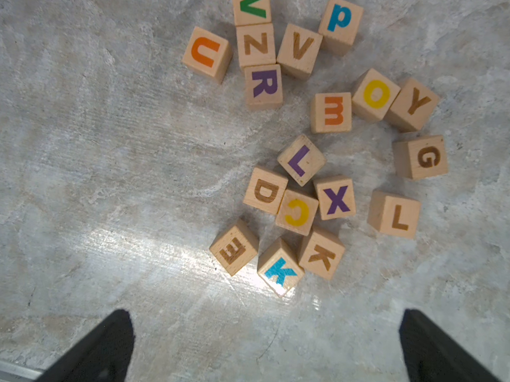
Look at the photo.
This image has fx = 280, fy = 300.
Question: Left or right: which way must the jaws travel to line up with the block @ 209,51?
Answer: left

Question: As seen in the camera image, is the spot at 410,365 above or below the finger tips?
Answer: below

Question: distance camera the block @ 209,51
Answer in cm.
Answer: 22.7 cm

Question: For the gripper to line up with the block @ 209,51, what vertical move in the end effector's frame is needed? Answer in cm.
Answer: up: 6.2 cm

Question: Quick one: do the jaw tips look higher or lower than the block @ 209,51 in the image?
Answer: lower

